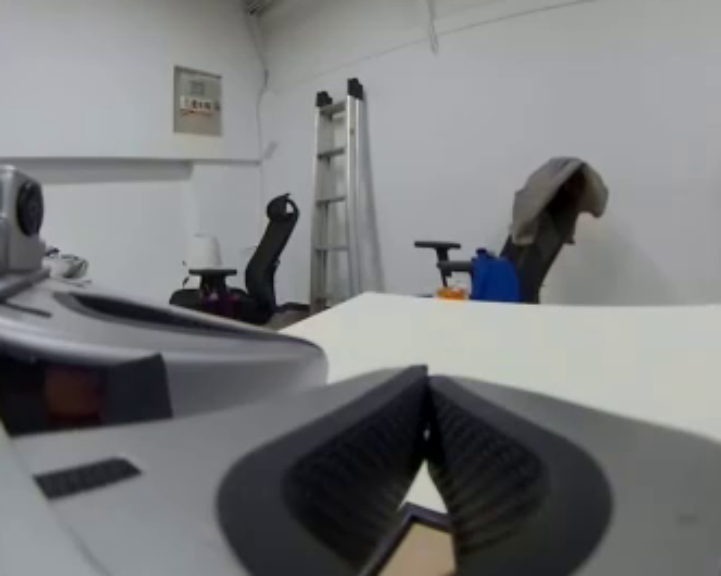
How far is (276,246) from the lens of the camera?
202.0 centimetres

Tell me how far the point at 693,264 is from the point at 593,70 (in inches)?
52.63

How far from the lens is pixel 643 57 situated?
1122 mm

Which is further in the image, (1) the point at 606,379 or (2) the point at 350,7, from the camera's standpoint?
(2) the point at 350,7

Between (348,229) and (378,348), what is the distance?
5.973 feet

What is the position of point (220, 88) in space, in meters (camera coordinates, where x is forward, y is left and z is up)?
(2.488, 1.309, 1.663)

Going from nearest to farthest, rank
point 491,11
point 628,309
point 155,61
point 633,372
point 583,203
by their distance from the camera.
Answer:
point 633,372, point 628,309, point 583,203, point 491,11, point 155,61

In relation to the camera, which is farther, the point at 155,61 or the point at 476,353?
the point at 155,61

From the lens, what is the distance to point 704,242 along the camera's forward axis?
1266 millimetres

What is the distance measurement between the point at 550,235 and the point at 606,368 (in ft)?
3.54

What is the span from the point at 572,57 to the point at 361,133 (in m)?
1.58

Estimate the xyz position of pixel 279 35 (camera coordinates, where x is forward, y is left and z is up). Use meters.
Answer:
(2.548, 0.889, 2.321)

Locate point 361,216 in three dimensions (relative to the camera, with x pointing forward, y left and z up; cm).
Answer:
(251.4, 0.0, 54.9)

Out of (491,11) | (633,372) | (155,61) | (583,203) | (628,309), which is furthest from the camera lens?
(155,61)

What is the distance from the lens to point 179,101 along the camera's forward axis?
2237 mm

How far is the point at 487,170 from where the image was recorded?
6.195 feet

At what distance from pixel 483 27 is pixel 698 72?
1412mm

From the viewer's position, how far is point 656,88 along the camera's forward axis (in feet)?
3.76

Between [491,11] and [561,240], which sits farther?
[491,11]

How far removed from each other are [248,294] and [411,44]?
81.42 inches

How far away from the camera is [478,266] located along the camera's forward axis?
3.454 feet

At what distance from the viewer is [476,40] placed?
1.64 metres

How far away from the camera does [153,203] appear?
2.33m
